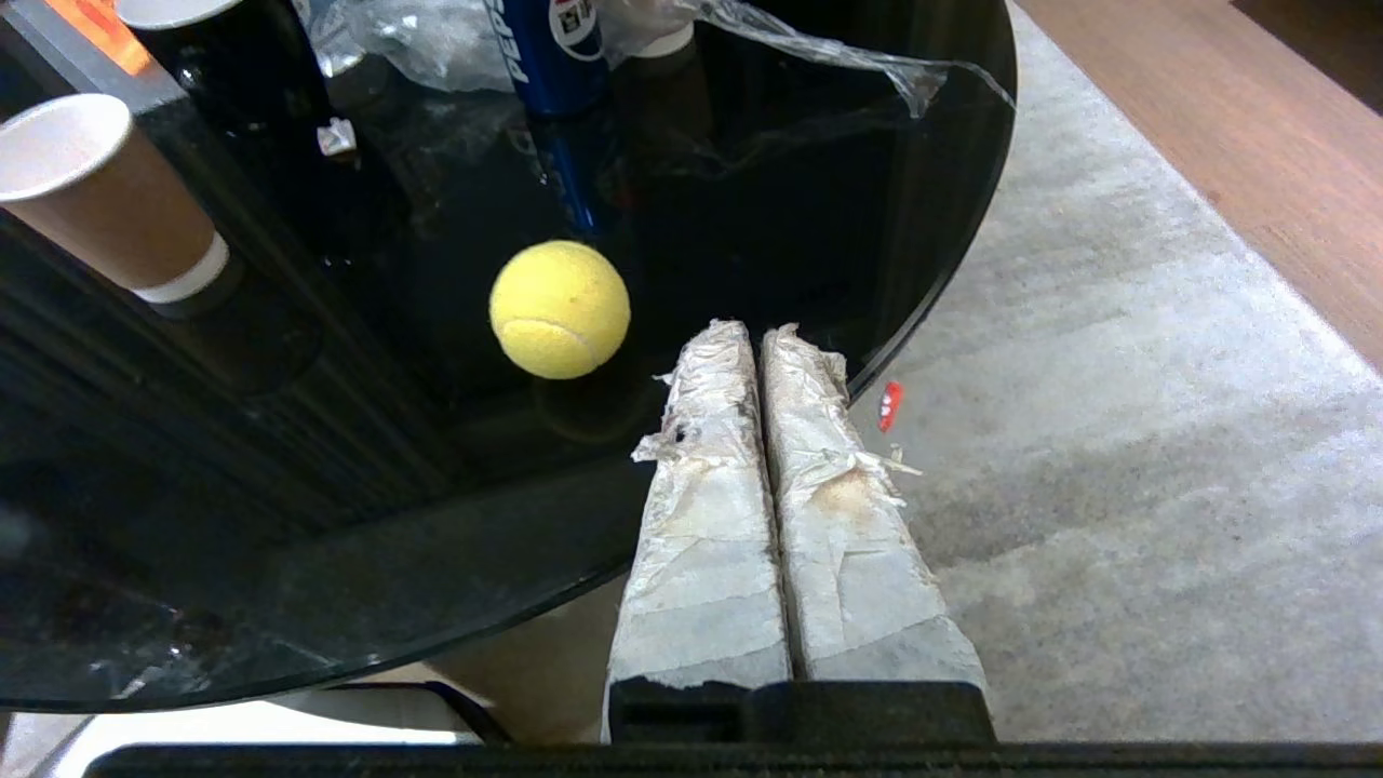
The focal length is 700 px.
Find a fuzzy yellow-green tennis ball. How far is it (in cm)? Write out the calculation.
Position in the image: (559, 295)
Edges: (529, 247), (591, 371)
Span in the image = sqrt((591 - 529)^2 + (371 - 247)^2) = 139 px
Physical span: about 6.2 cm
Depth = focal length * physical span / span in the image = 700 * 6.2 / 139 = 31.2 cm
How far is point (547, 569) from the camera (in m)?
0.295
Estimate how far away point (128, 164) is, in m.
0.351
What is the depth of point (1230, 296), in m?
0.829
